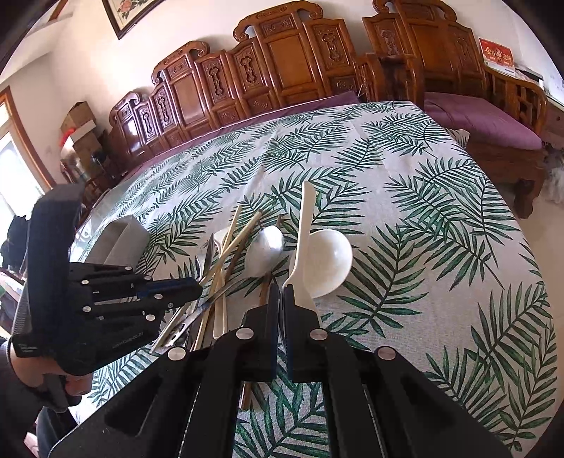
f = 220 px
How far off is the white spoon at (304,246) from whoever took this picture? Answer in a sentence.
The z-distance from the camera to the white spoon at (304,246) is 15.4 cm.

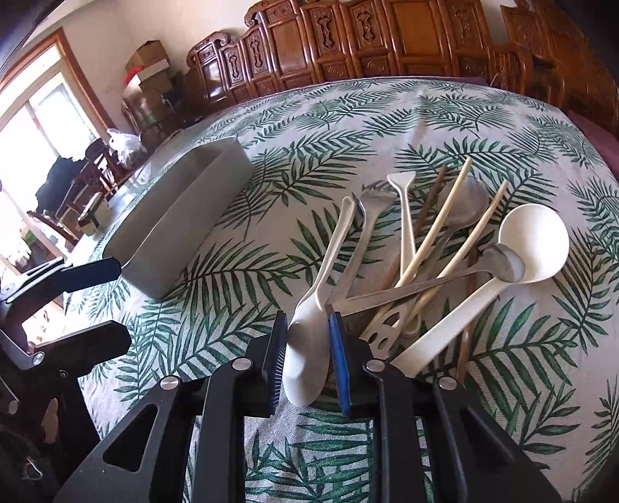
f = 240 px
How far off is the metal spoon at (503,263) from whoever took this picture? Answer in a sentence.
The z-distance from the camera to the metal spoon at (503,263) is 11.9 cm.

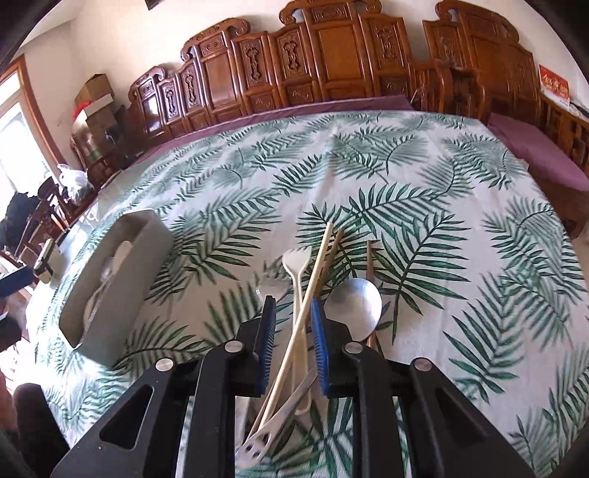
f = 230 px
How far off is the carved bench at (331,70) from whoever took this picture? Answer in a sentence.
The z-distance from the camera to the carved bench at (331,70) is 84.7 cm.

